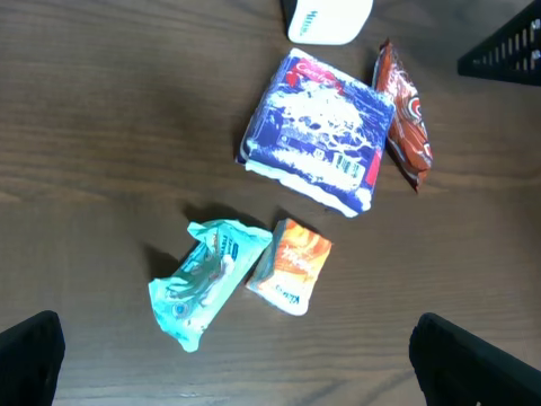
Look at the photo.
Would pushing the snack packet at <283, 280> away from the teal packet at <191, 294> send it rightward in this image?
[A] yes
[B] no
A
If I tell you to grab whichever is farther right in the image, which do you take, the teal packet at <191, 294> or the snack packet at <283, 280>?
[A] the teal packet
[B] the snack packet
B
